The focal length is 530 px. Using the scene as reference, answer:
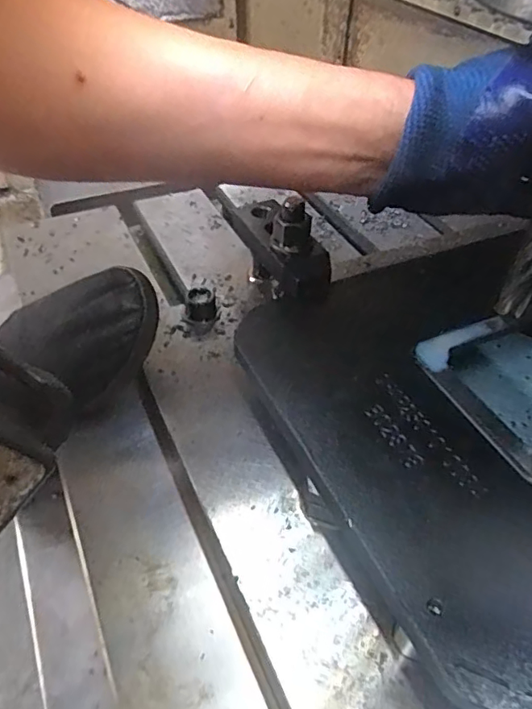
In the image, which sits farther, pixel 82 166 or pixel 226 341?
pixel 226 341

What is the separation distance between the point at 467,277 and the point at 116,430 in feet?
0.89

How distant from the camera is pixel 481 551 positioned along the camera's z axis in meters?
0.25

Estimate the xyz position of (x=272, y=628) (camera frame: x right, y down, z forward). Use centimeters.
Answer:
(0.3, 13.2, 25.7)

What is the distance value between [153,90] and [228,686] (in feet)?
0.94

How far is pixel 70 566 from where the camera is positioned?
39.5 cm

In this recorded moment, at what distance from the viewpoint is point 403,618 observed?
0.749 feet

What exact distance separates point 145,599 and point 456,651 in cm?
16.3

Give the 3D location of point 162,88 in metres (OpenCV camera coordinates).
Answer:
(-0.046, -0.119, 0.240)

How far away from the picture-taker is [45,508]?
0.43 m

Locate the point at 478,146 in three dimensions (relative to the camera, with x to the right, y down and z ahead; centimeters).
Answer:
(9.9, -9.8, 25.1)

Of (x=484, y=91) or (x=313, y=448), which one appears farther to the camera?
(x=313, y=448)

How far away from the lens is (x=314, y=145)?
26.3 cm

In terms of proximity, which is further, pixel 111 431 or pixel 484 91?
pixel 111 431

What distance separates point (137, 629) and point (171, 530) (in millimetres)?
57

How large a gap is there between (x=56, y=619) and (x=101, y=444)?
0.13 metres

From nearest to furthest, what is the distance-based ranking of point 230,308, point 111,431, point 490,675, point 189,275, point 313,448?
point 490,675 → point 313,448 → point 111,431 → point 230,308 → point 189,275

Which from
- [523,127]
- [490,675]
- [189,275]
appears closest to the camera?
[490,675]

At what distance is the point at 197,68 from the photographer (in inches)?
9.63

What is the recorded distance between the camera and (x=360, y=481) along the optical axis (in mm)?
271

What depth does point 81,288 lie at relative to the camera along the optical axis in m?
0.36

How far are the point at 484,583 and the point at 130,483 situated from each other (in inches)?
8.40

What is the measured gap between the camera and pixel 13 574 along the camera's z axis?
2.100ft
